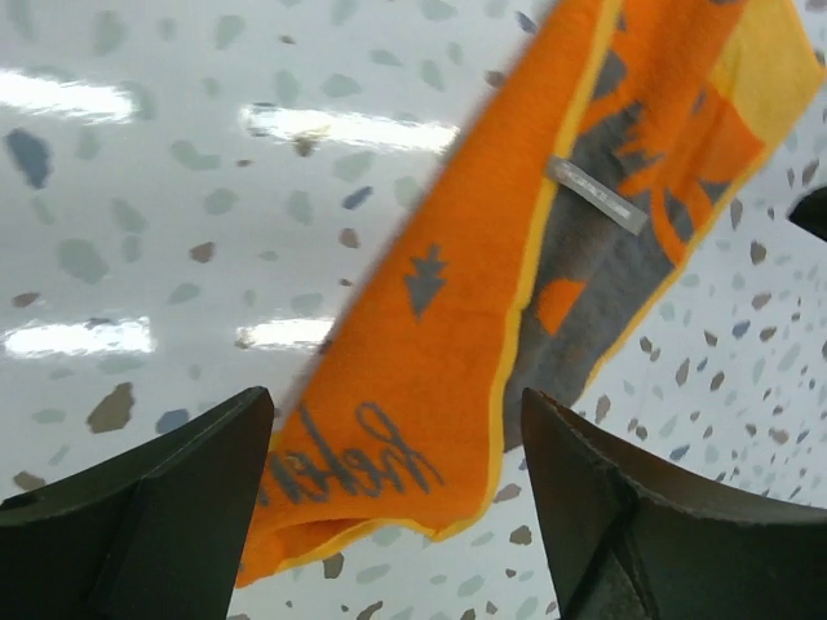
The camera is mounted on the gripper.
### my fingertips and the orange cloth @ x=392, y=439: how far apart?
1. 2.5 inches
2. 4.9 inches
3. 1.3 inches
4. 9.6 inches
2.

